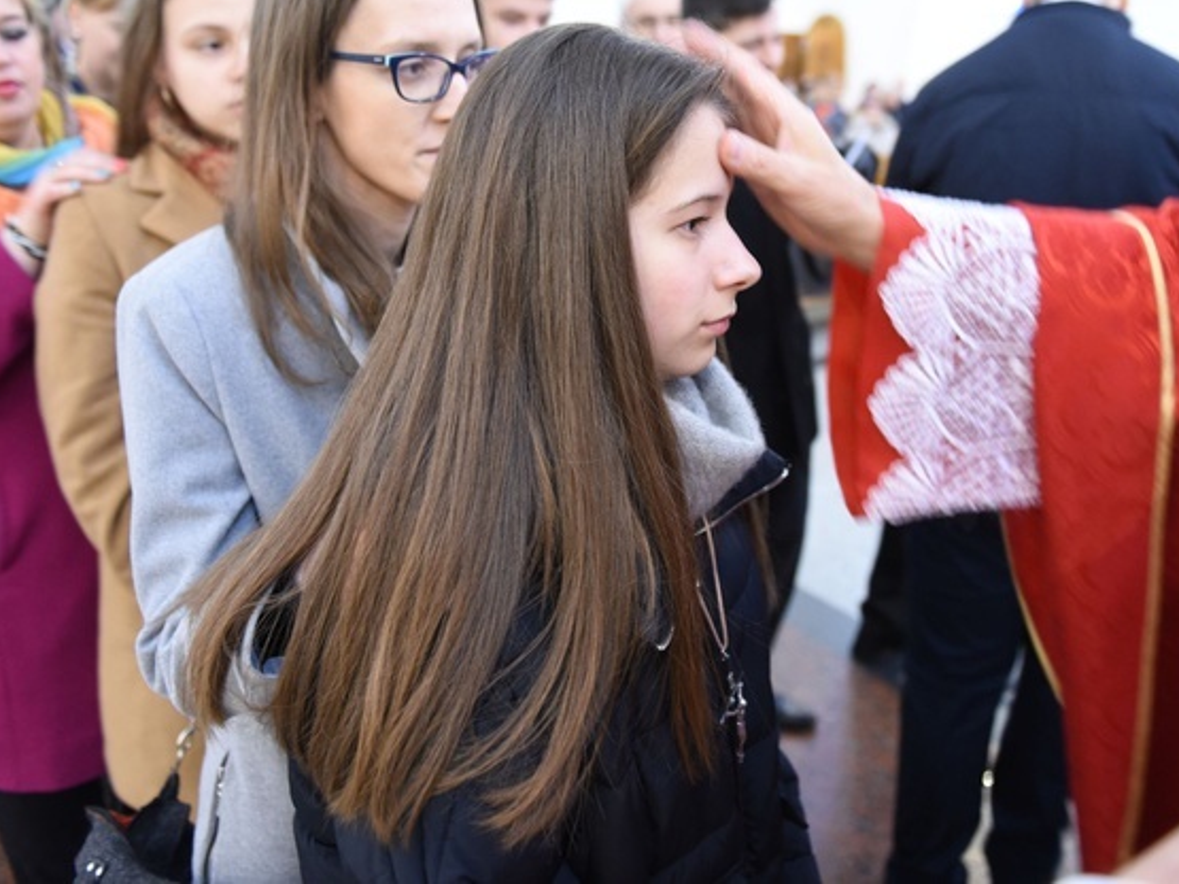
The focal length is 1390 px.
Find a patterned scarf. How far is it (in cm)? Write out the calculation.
Location: (192, 147)
Edge pixels: (147, 105), (228, 181)
Size in pixels = √((228 − 147)² + (181 − 105)²) = 111 px
Actual size ≈ 13.7 cm
Depth = focal length × actual size / size in pixels = 1390 × 13.7 / 111 = 171.6 cm
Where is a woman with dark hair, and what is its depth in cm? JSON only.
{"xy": [120, 247], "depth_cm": 157.8}
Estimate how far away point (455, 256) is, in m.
1.181
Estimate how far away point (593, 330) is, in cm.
117.1
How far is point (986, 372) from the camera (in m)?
1.441
